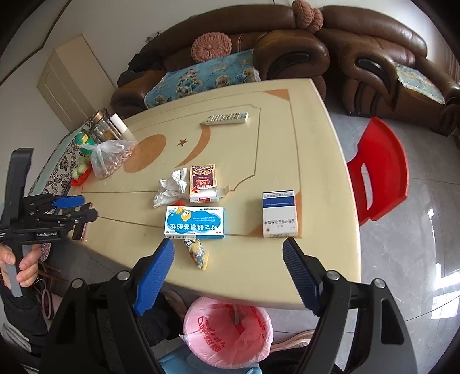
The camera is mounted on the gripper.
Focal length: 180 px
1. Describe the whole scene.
A cream table holds several small packages, with a filled plastic bag near its left edge. Brown sofas stand behind it, a red chair is on the right, and a pink basin sits on the floor in front. The black and blue jaws of a gripper reach in from the bottom, and a hand holding a device is visible on the left.
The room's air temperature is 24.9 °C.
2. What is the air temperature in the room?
The air temperature in the room is 24.9 °C.
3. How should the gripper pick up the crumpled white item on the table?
Pinch it gently from above, since it looks thin and light and could slip or tear.
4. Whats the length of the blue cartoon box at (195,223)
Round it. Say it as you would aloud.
eleven centimetres
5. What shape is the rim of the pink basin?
Roughly round
